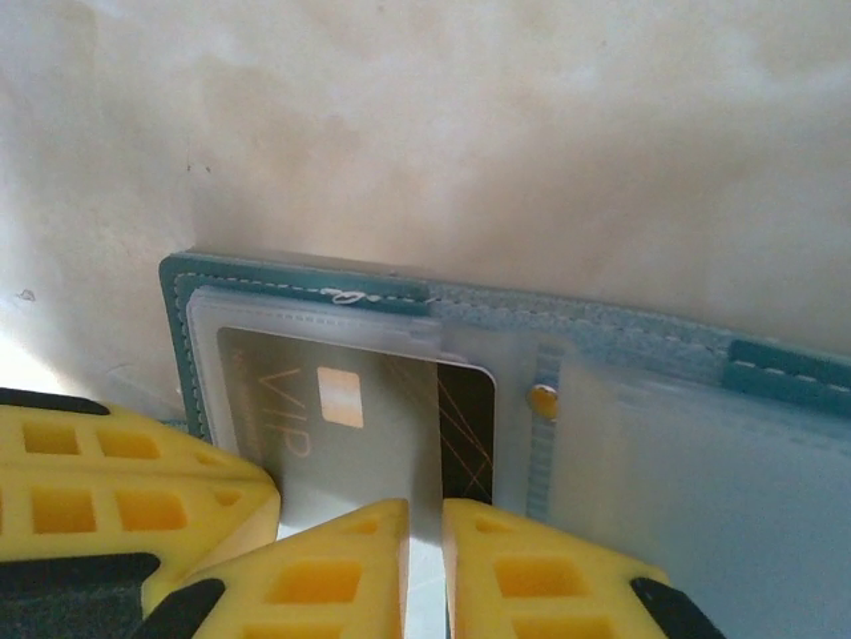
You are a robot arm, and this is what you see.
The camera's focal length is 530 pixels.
### What vertical offset, in the gripper frame, lies between the small brass stud seen at 541,398 and the gripper's approach axis?
Up: 1.1 inches.

### Align with the small brass stud seen at 541,398: left or right?
Right.

### So how far away from us is the small brass stud seen at 541,398 in this picture?
3.1 inches.

